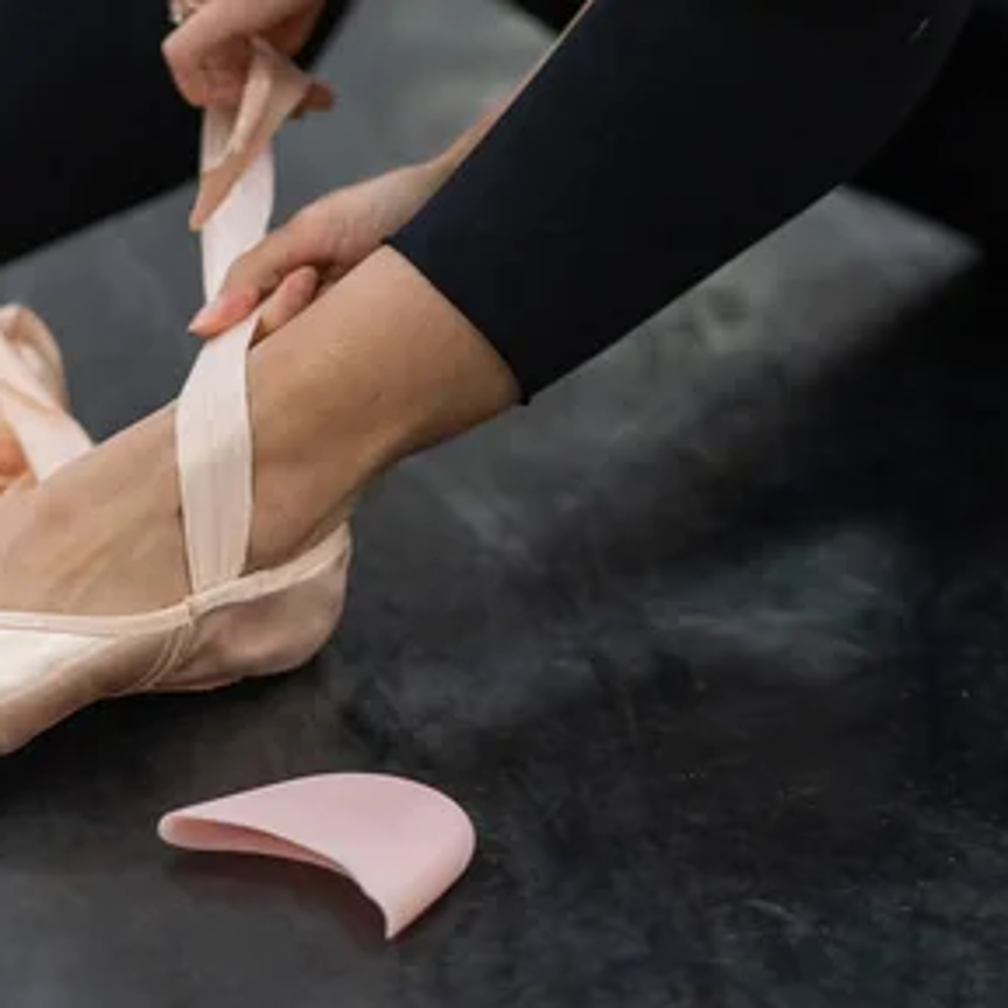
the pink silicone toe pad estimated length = 0.10 meters
